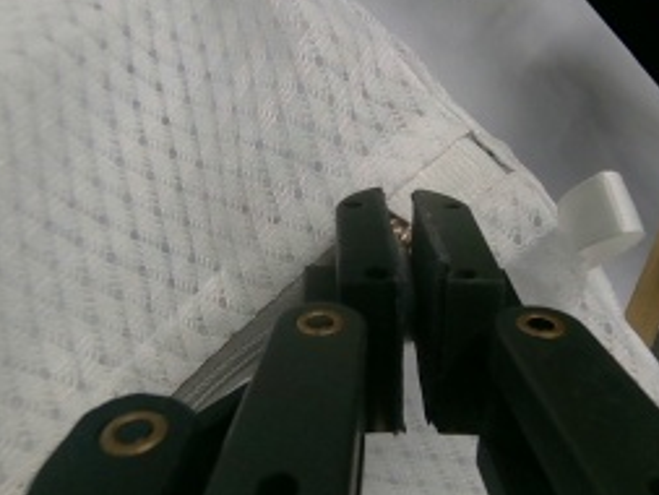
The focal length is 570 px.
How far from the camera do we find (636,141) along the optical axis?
0.252 metres

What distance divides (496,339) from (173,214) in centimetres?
8.8

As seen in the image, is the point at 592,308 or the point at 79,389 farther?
the point at 592,308

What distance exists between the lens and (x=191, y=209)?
0.138 m

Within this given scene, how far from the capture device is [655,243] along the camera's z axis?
24.1cm

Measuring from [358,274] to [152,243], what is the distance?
65 millimetres

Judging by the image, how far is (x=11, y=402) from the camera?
11.5 centimetres

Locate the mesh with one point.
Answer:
(69,136)

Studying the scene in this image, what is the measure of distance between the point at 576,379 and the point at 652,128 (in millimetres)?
246

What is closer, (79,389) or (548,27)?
(79,389)

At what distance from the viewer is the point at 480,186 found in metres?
0.138

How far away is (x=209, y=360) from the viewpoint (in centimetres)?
11.1

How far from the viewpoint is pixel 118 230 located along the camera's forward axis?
0.131 metres

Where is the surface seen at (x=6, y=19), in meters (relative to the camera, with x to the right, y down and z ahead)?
(-0.075, -0.053, 0.135)

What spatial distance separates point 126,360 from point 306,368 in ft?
0.187

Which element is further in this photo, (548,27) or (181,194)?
(548,27)

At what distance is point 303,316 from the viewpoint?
79 millimetres

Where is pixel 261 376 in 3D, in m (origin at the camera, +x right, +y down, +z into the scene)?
(-0.008, 0.015, 0.066)
